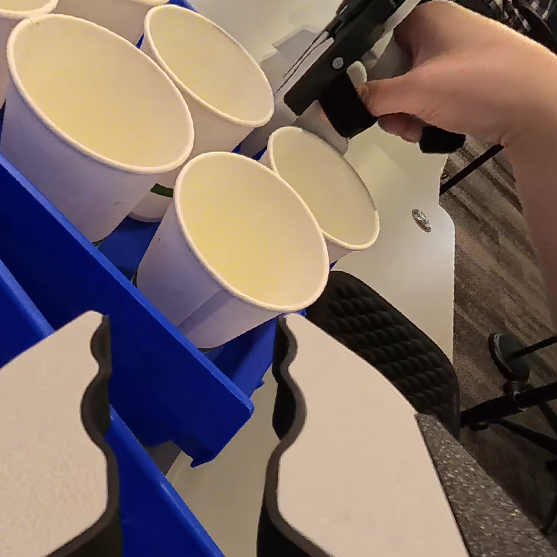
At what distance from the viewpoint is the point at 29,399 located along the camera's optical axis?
85mm

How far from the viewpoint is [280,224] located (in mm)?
272

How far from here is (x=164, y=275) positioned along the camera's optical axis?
228 millimetres

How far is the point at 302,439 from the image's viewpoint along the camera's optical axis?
0.09 meters

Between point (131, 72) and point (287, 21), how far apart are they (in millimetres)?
650

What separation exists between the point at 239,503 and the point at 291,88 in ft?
0.83

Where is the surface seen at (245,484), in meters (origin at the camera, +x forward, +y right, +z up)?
(0.295, -0.022, -0.130)

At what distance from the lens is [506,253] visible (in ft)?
10.16

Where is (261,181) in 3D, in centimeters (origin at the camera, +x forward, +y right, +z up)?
(27.3, -1.2, 4.9)

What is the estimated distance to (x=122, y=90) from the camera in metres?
0.25

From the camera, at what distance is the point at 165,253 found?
0.22 m

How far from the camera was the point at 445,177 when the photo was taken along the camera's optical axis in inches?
122.62

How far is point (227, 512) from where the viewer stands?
10.87 inches

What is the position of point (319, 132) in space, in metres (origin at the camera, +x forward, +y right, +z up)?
(0.347, 0.022, 0.092)
